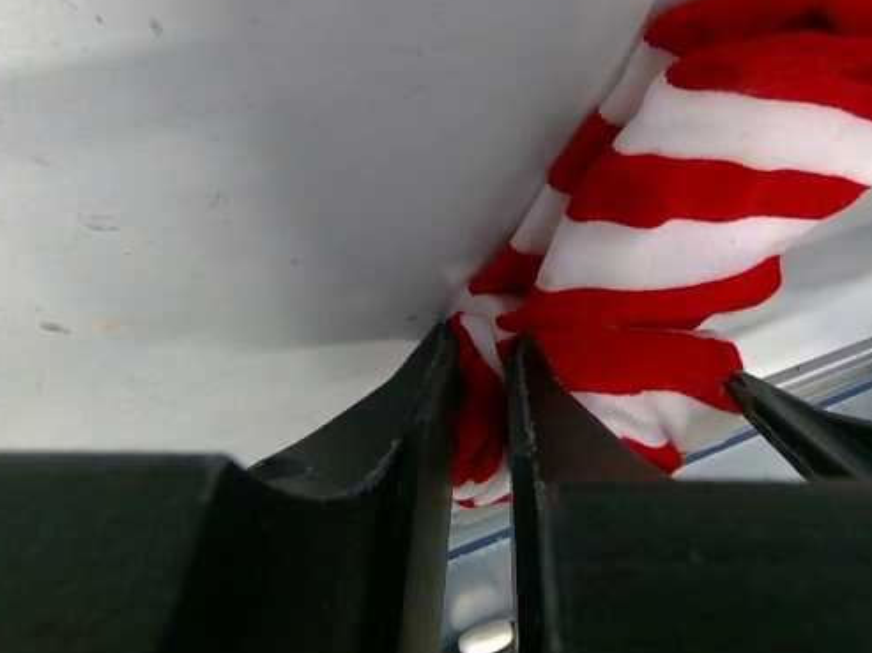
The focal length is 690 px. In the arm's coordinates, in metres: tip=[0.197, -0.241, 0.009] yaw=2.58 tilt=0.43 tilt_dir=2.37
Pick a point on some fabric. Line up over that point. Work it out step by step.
Fabric: pixel (766, 103)
Going straight down, the gripper lands at: (486, 341)
Error right in the image ≈ 0.051 m
Error up in the image ≈ 0.053 m
Image right, in the arm's axes = (cos(yaw), sin(yaw)) = (cos(2.58), sin(2.58)) = (-0.846, 0.533)
Image up, in the arm's axes = (-sin(yaw), cos(yaw)) = (-0.533, -0.846)
Move = error right × image right + error up × image up = 0.051 × (-0.846, 0.533) + 0.053 × (-0.533, -0.846) = (-0.071, -0.018) m
Goal = tip + move = (0.197, -0.241) + (-0.071, -0.018) = (0.126, -0.259) m
Distance to move = √((-0.071)² + (-0.018)²) = 0.073 m
Lined up before moving (within 0.02 m)? 0.073 ≥ 0.02, so no
